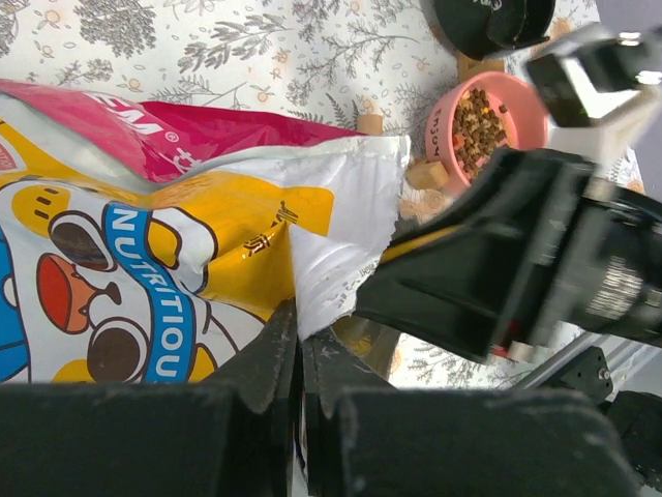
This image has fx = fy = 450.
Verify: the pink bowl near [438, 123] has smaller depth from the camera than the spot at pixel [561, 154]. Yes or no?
no

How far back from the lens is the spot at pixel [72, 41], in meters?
around 0.331 meters

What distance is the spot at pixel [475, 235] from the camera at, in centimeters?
around 20.8 centimeters

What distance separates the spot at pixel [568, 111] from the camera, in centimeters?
around 21.9 centimeters

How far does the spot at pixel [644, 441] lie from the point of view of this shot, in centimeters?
around 42.5 centimeters

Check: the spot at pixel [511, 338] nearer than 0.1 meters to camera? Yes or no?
no

